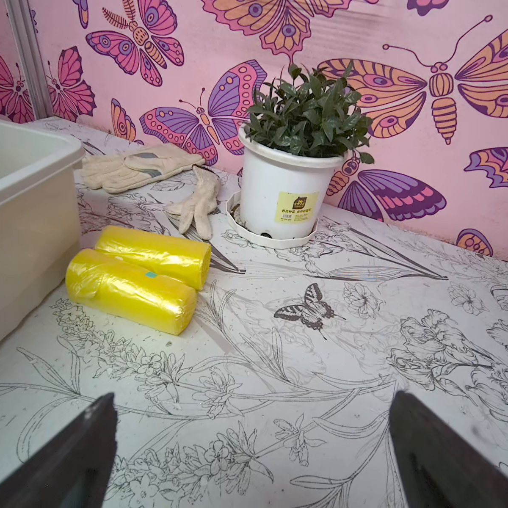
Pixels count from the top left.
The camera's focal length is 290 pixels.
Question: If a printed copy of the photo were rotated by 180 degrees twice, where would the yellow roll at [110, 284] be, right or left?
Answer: left

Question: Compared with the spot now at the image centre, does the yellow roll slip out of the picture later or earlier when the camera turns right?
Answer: earlier

